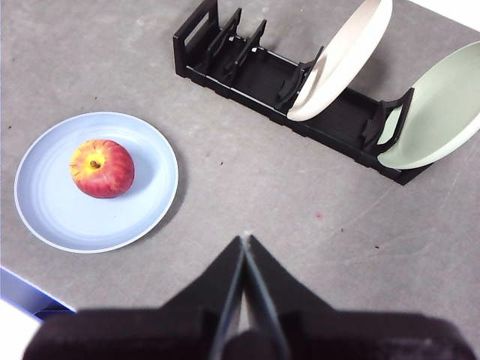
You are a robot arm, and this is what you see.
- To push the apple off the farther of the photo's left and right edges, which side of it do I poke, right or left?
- left
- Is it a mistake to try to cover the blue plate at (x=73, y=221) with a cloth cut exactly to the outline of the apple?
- yes
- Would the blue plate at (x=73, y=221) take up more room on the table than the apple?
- yes
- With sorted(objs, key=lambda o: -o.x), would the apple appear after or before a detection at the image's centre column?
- after
